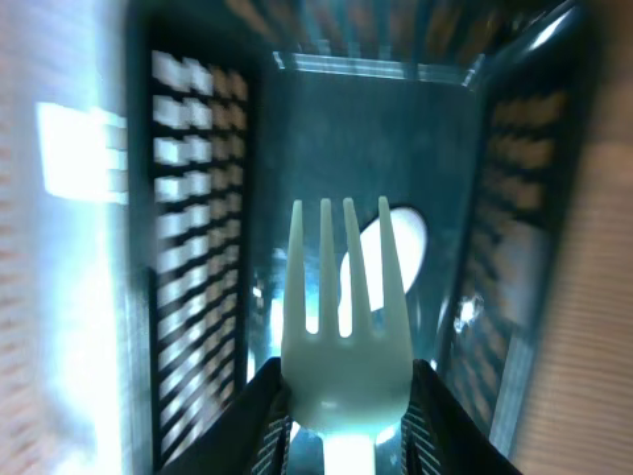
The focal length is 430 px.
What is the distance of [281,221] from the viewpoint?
213 mm

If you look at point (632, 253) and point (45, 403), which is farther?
point (45, 403)

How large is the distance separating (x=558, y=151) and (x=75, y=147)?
0.239 metres

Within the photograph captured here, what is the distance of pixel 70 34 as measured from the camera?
0.709 feet

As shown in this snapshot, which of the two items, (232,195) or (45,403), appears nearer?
(232,195)

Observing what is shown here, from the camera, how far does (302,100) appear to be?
0.198 metres

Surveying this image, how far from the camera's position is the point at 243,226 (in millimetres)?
208

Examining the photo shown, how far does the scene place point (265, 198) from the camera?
21.1cm

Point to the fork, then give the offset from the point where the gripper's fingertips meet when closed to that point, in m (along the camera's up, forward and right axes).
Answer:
(347, 374), offset (0.007, -0.008, 0.000)

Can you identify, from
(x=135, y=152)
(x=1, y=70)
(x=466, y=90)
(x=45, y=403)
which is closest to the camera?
(x=135, y=152)

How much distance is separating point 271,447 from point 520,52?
0.590 ft

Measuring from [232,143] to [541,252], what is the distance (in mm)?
150

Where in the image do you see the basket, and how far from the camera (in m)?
(191, 290), 0.171 m

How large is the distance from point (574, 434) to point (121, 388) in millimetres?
259

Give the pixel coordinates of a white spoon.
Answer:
[401, 251]

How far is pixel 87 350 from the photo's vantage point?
0.867ft

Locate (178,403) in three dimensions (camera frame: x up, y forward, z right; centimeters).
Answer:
(-6.6, 17.4, -5.4)

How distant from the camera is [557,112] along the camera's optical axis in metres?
0.180

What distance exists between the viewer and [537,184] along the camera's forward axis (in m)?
0.189

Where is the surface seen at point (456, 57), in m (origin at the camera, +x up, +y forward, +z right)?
(0.078, 0.182, 0.061)
